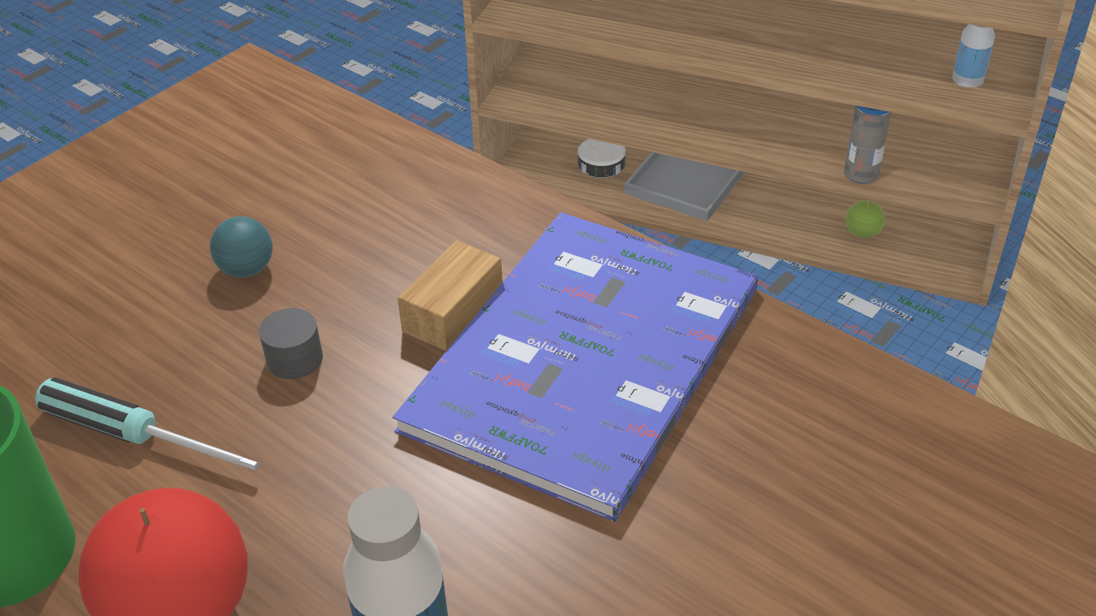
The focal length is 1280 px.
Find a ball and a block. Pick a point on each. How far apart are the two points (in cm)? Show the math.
Ball: pixel (241, 246), depth ≈ 81.2 cm
Block: pixel (449, 294), depth ≈ 77.9 cm
Difference in the image plane ≈ 13.8 cm
Depth difference = 81.2 - 77.9 = 3.3 cm
Straight-line distance = sqrt(difference in the image plane^2 + depth difference^2) = sqrt(13.8^2 + 3.3^2) = 14.2 cm
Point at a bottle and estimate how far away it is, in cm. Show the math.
Location: (391, 559)
Edges: (348, 551), (437, 551)
Apparent size = 437 - 348 = 89 px
Actual size ≈ 3.9 cm
Depth = focal length * actual size / apparent size = 1280 * 3.9 / 89 = 56.1 cm
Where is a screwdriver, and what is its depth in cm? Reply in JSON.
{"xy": [116, 417], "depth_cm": 72.5}
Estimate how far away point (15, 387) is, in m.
0.77
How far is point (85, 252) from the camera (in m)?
0.86
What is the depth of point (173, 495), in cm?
62.2
